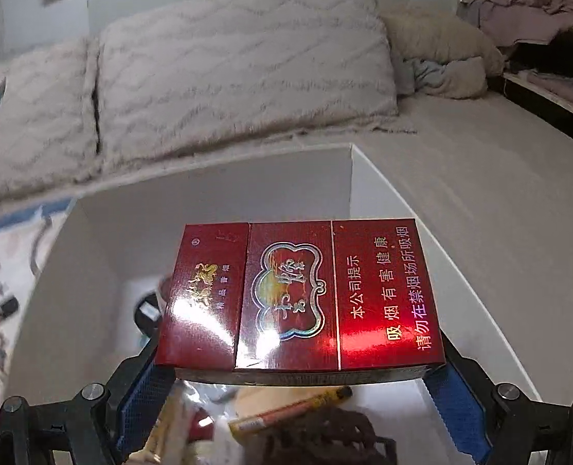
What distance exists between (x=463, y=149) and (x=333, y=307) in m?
0.60

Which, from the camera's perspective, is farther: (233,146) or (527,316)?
(233,146)

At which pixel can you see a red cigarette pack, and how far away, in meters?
[303,298], 0.096 meters

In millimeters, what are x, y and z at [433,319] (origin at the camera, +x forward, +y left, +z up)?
(87, -45, -27)

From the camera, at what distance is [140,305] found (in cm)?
26.9

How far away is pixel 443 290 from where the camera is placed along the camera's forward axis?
0.17 metres

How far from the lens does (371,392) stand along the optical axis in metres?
0.21

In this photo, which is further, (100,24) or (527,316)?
(100,24)

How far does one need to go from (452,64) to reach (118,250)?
3.189ft

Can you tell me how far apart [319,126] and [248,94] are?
154mm

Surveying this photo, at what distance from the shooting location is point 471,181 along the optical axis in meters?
0.46

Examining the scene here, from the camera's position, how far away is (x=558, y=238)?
1.122 ft

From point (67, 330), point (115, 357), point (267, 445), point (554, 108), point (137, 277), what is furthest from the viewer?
point (554, 108)

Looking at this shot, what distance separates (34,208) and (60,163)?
0.469ft

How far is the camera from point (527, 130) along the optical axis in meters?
0.64

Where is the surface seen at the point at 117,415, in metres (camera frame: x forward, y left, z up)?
(0.063, 0.044, -0.046)

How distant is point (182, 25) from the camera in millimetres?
552

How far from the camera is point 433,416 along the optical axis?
0.628ft
